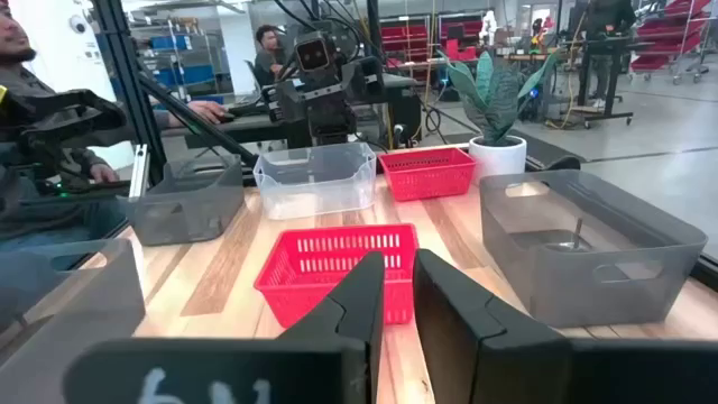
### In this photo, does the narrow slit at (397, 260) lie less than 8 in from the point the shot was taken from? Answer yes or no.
No.

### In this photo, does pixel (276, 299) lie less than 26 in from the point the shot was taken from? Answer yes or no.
Yes.

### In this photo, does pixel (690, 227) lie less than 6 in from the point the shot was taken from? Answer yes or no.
No.

